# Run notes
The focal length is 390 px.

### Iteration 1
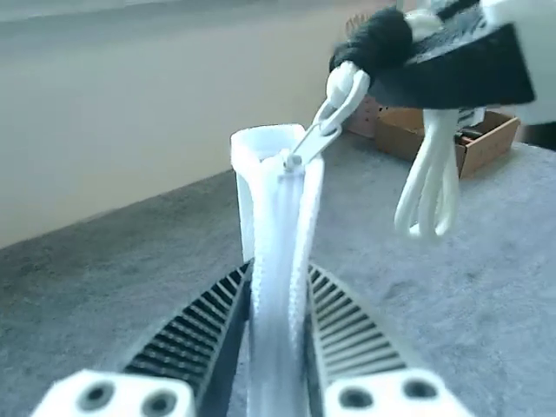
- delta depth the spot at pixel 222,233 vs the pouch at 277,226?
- by 15.9 inches

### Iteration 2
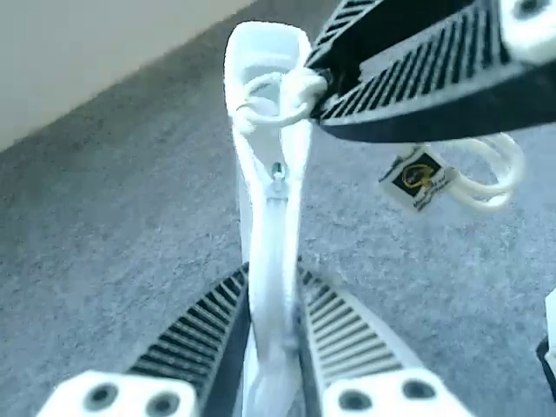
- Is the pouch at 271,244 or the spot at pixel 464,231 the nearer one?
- The pouch at 271,244 is nearer the lens.
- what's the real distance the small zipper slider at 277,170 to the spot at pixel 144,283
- 10.6 inches
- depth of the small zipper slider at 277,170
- The camera is 5.1 inches from the small zipper slider at 277,170.
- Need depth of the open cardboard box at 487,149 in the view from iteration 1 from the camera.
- Roughly 25.5 inches from the viewpoint.
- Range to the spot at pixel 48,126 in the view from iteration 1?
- Looks like 19.7 inches.
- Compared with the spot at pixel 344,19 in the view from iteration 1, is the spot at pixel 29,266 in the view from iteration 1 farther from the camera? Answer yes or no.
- No
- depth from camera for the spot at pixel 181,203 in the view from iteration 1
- 23.7 inches from the camera.
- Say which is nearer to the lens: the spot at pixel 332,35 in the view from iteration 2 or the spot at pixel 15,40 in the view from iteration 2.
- The spot at pixel 332,35 in the view from iteration 2 is in front.
